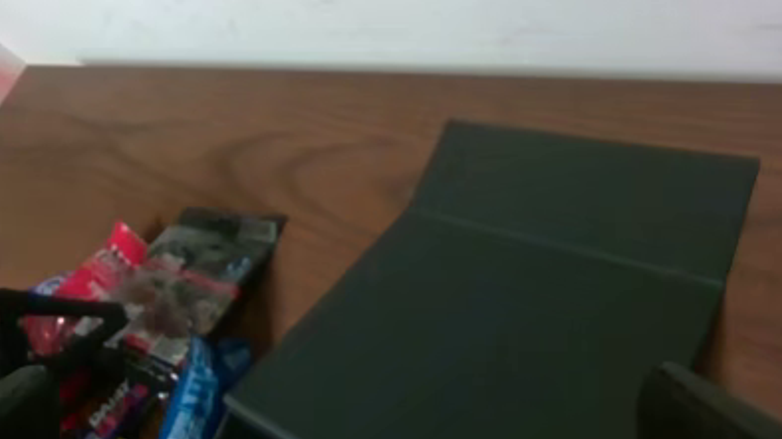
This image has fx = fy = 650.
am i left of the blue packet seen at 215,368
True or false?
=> False
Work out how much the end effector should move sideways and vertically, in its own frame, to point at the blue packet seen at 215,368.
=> 9 centimeters to the left, 22 centimeters down
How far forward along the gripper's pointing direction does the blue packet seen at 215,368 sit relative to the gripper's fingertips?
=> 27 centimeters
